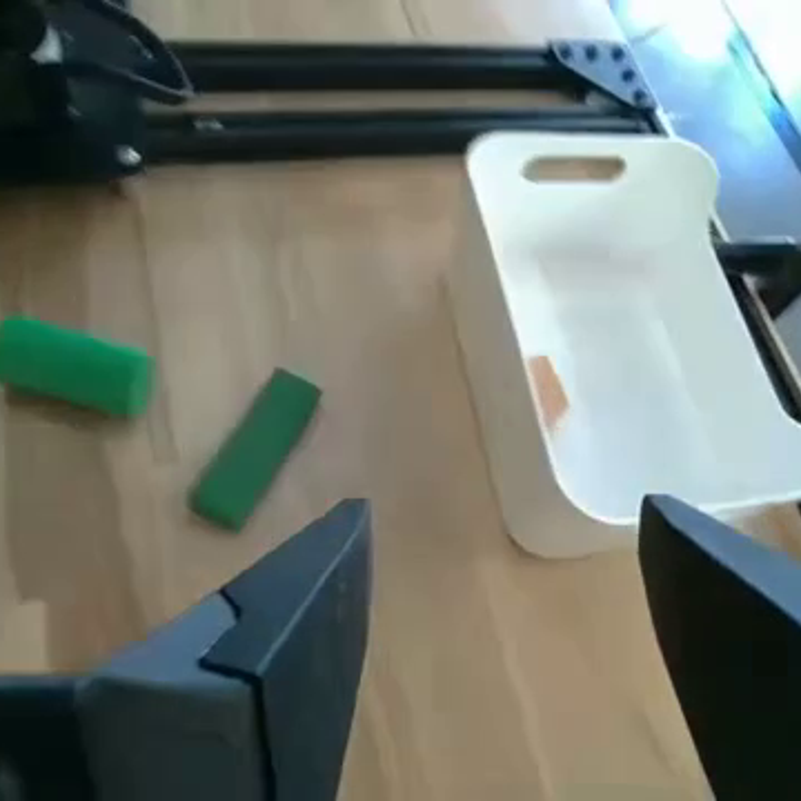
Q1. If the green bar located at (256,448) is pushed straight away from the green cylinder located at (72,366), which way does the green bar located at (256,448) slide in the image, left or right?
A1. right

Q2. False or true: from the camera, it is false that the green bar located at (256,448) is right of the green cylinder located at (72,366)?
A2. false

